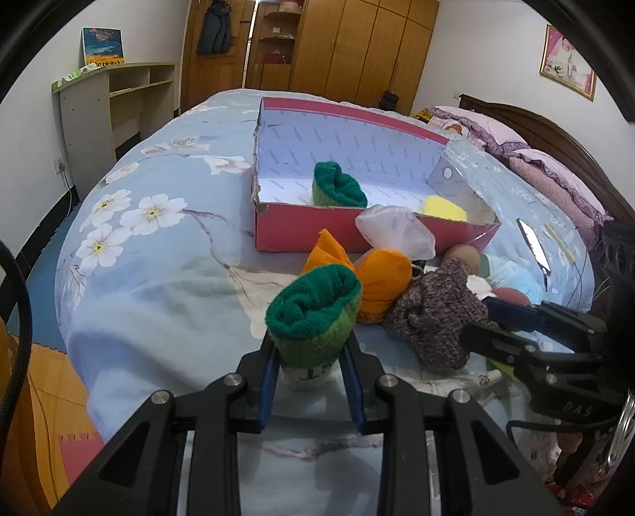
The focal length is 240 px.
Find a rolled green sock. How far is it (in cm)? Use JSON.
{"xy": [314, 314], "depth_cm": 9.4}
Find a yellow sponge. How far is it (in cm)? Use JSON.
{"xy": [445, 208], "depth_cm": 26.0}
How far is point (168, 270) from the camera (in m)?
0.164
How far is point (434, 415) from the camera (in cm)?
6.3
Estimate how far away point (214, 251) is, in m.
0.182
